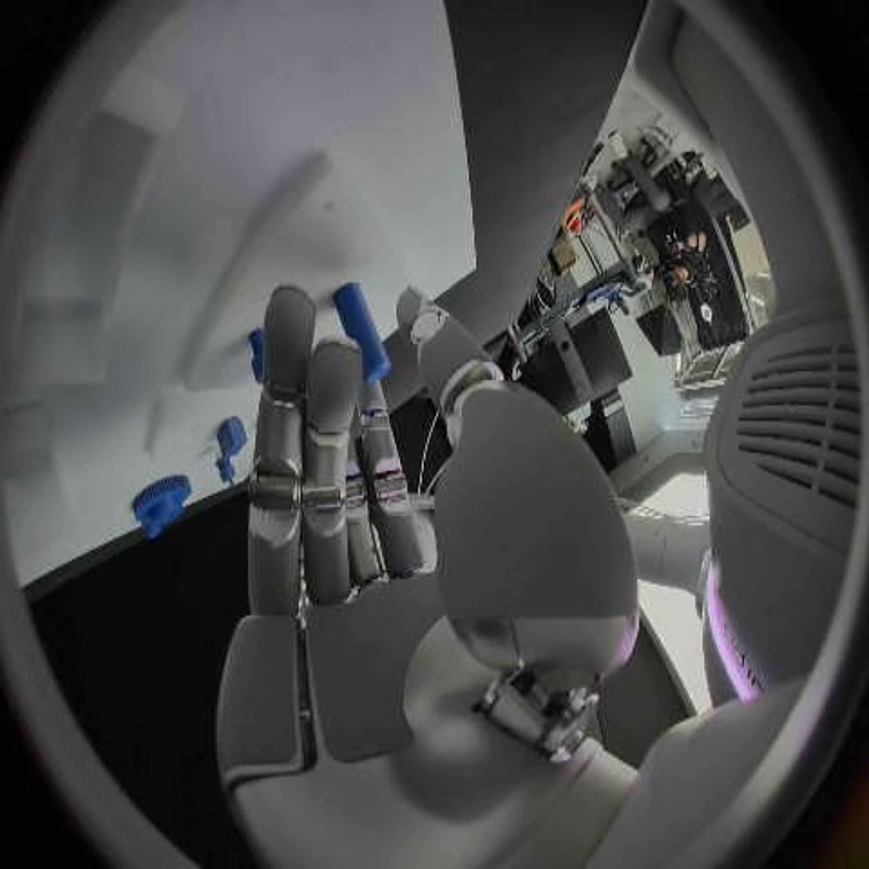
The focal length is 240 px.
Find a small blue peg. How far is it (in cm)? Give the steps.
Pixel: (359, 328)
Edge pixels: (342, 285), (381, 379)
Size in pixels = √((381 − 342)² + (379 − 285)²) = 102 px
Physical size ≈ 4.7 cm
Depth = focal length × physical size ÷ size in pixels = 240 × 4.7 ÷ 102 = 11.1 cm
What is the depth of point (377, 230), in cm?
10.0
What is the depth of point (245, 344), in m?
0.103
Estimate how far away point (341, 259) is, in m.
0.102
